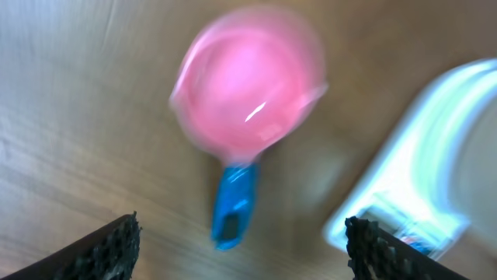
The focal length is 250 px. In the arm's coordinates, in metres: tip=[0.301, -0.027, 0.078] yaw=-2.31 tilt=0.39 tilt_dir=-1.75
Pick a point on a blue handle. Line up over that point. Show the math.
Blue handle: at (235, 198)
Spot straight below the gripper: (204, 157)
Error right in the image ≈ 0.015 m
Error up in the image ≈ -0.023 m
Image right, in the arm's axes = (cos(yaw), sin(yaw)) = (cos(-2.31), sin(-2.31)) = (-0.674, -0.739)
Image up, in the arm's axes = (-sin(yaw), cos(yaw)) = (0.739, -0.674)
Move = error right × image right + error up × image up = 0.015 × (-0.674, -0.739) + (-0.023) × (0.739, -0.674) = (-0.027, 0.004) m
Goal = tip + move = (0.301, -0.027) + (-0.027, 0.004) = (0.274, -0.023) m
Distance to move = √((-0.027)² + 0.004²) = 0.027 m
Lined up before the move (within 0.02 m)? 0.027 ≥ 0.02, so no
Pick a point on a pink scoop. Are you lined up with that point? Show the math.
Pink scoop: at (251, 85)
Spot straight below the gripper: (204, 157)
Error right in the image ≈ 0.029 m
Error up in the image ≈ 0.050 m
Image right, in the arm's axes = (cos(yaw), sin(yaw)) = (cos(-2.31), sin(-2.31)) = (-0.674, -0.739)
Image up, in the arm's axes = (-sin(yaw), cos(yaw)) = (0.739, -0.674)
Move = error right × image right + error up × image up = 0.029 × (-0.674, -0.739) + 0.050 × (0.739, -0.674) = (0.017, -0.055) m
Goal = tip + move = (0.301, -0.027) + (0.017, -0.055) = (0.318, -0.082) m
Distance to move = √(0.017² + (-0.055)²) = 0.058 m
Lined up (within 0.02 m)? 0.058 ≥ 0.02, so no
